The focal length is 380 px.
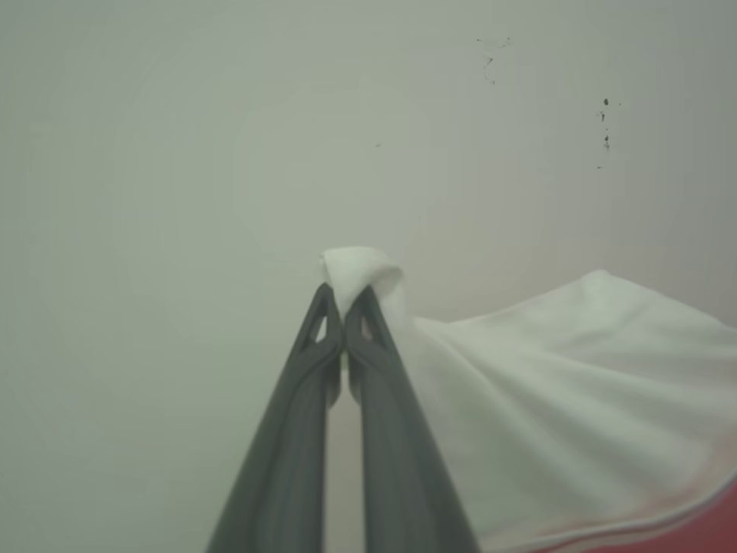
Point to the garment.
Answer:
(597, 399)

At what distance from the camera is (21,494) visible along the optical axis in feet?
1.031

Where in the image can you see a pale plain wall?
[99,192]

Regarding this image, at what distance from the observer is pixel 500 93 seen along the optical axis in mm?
344

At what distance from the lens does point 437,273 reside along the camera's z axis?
13.92 inches

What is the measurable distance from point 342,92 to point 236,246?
0.559 ft

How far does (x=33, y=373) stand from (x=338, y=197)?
30.5 cm

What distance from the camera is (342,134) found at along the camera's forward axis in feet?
1.112

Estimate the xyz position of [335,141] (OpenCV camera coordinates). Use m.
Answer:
(-0.030, -0.123, 0.339)

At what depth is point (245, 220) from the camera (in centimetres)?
33.6

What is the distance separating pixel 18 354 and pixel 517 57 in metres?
0.518

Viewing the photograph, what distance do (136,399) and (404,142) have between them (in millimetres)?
333

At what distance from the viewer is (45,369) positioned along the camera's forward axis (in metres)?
0.309

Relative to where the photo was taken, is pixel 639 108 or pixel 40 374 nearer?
pixel 40 374

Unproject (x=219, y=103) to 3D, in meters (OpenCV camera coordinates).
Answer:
(-0.134, -0.156, 0.328)

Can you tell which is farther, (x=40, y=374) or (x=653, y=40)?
(x=653, y=40)

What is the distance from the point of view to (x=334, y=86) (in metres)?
0.335

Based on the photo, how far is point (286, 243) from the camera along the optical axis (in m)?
0.344
